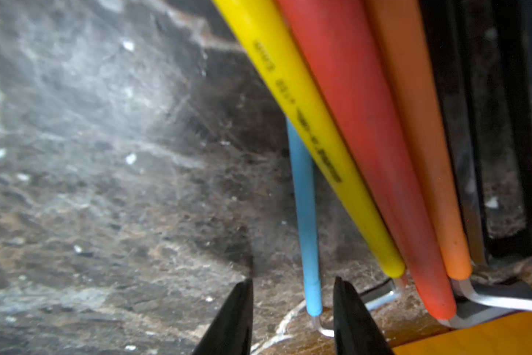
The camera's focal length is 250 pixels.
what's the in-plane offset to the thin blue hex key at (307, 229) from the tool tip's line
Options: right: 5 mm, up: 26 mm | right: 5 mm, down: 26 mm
right: 5 mm, up: 26 mm
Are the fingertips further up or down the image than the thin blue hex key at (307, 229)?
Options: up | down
down
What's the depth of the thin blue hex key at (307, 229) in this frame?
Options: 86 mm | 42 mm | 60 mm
86 mm
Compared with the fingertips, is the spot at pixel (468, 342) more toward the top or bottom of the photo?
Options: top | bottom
bottom
